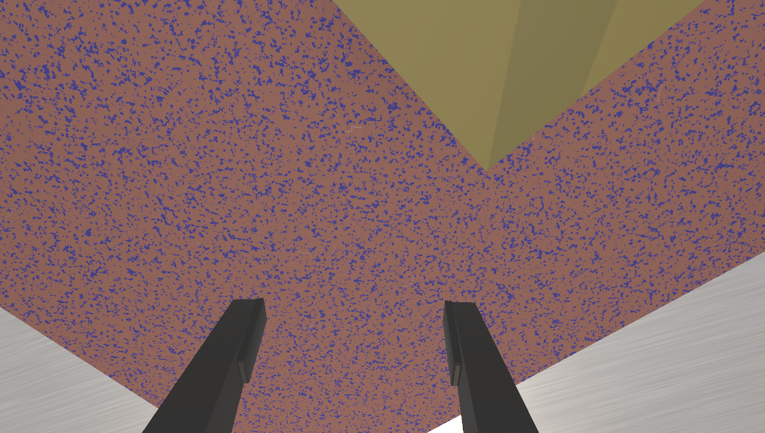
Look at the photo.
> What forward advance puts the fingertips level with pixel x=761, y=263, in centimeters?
It's 5 cm.
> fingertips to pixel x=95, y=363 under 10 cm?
nope
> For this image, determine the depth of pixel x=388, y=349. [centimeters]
I'd say 21 cm.
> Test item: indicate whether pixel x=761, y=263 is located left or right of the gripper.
Pixel x=761, y=263? right.
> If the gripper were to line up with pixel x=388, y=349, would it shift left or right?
The answer is right.
